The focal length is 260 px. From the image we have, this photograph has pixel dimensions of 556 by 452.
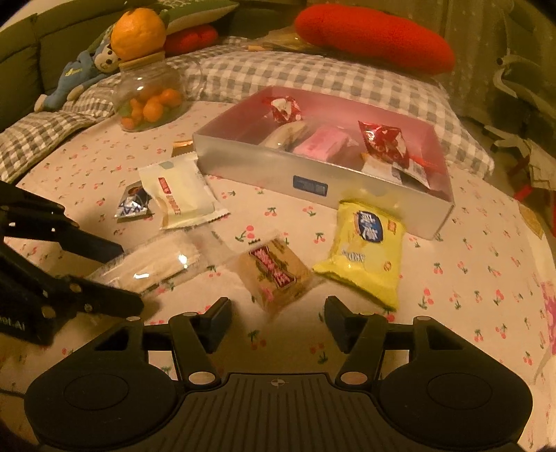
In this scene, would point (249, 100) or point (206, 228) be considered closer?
point (206, 228)

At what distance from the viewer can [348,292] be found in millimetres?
179

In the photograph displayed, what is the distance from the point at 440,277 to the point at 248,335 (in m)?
0.162

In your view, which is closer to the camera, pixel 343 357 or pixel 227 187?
pixel 343 357

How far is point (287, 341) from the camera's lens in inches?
6.09

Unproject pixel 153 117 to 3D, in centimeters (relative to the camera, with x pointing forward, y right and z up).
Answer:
(36.3, -21.0, 20.5)

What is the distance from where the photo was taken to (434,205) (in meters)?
0.191

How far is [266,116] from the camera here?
0.373m

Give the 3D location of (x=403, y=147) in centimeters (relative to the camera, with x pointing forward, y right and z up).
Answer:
(25.4, 13.9, 10.4)

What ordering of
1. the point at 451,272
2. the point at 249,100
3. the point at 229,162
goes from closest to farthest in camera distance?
1. the point at 451,272
2. the point at 229,162
3. the point at 249,100

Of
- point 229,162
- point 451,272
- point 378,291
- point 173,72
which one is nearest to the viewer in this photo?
point 378,291

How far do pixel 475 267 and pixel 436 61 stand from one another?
451 mm

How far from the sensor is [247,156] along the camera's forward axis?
0.768 ft

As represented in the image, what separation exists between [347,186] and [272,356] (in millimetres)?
149

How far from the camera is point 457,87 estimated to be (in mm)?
1319

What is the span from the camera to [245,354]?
148mm

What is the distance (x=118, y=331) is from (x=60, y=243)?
13.3 centimetres

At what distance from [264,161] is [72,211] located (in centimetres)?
24.0

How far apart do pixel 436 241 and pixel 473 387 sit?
20.3 cm

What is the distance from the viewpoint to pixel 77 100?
46.1cm

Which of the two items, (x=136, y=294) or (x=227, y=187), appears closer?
(x=136, y=294)

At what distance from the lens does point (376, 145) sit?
272 mm

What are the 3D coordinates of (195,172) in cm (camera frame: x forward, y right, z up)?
(23.8, -8.1, 6.5)
